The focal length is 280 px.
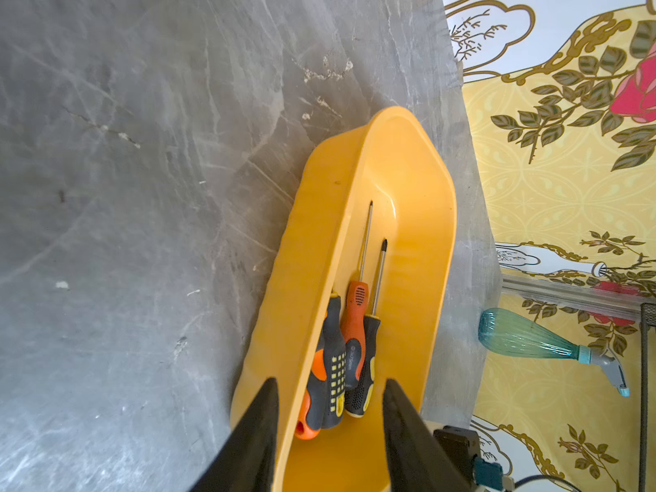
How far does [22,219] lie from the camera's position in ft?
0.343

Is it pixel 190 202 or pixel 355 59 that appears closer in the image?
pixel 190 202

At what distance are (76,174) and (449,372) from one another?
57.6 cm

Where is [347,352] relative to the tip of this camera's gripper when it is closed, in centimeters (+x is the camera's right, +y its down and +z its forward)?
(1.7, 3.5, 13.5)

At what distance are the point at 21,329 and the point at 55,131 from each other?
2.93 inches

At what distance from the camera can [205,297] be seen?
16.1cm

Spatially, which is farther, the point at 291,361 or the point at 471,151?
the point at 471,151

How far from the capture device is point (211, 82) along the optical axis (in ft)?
0.491

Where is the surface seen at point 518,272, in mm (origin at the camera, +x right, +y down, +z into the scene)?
(545, 71, 792)

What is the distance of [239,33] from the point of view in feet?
0.516

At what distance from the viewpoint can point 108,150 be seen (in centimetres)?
12.1

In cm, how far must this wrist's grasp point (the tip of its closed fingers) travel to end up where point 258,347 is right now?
8.7

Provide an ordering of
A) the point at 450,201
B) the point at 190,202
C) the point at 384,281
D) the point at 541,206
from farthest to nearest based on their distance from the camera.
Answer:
the point at 541,206, the point at 384,281, the point at 450,201, the point at 190,202

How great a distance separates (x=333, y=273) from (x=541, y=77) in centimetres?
46.3

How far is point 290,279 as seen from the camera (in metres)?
0.169

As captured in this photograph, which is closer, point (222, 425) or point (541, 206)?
point (222, 425)

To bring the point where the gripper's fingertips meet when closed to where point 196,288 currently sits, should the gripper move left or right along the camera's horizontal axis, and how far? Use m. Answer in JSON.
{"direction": "left", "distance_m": 0.075}

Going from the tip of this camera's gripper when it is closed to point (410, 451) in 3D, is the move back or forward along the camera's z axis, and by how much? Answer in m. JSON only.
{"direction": "back", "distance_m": 0.030}

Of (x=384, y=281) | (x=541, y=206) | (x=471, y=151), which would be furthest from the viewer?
(x=541, y=206)

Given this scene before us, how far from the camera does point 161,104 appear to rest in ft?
0.438

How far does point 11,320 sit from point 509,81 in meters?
0.571

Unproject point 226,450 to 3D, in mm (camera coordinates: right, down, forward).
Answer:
(-24, 45, 66)

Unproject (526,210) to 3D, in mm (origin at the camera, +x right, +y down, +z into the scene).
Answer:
(432, -74, 598)

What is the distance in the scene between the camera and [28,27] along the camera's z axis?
100 mm

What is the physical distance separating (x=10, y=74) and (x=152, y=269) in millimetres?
85

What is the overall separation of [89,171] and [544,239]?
0.808 metres

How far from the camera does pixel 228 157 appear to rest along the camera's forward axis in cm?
16.2
